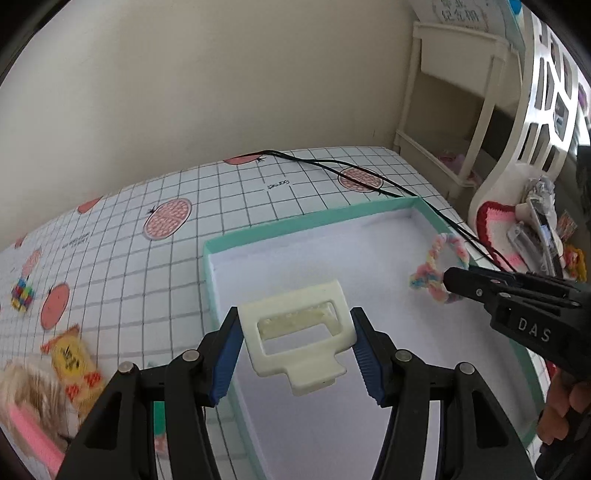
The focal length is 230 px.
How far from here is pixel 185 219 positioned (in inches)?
9.63

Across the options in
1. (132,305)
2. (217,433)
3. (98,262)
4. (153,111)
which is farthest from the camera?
(153,111)

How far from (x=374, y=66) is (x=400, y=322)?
1.486 ft

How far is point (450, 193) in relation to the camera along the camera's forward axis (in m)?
0.34

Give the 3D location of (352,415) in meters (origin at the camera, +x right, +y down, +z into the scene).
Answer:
(0.039, 0.117, 0.116)

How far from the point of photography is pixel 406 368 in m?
0.06

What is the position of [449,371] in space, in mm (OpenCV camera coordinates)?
(60, 50, 62)

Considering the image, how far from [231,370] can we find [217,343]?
0.044ft

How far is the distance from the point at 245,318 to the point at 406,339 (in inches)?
5.15

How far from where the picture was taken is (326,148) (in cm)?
36.0

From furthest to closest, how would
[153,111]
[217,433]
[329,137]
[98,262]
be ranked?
[329,137] → [153,111] → [98,262] → [217,433]

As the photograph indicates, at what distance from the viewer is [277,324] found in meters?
0.11

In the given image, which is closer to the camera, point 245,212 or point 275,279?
point 275,279

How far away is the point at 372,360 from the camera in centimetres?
7.5

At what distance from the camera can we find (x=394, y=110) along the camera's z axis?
1.362 ft

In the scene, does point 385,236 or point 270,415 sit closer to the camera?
point 270,415

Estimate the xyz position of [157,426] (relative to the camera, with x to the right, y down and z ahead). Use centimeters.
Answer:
(-10.0, 13.2, 9.9)

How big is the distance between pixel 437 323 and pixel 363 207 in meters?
0.13

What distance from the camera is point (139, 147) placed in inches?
13.02

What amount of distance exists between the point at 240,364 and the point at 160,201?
24.0cm

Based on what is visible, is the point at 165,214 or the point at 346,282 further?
the point at 165,214

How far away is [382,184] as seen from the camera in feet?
0.98

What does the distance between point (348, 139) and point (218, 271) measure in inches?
15.93
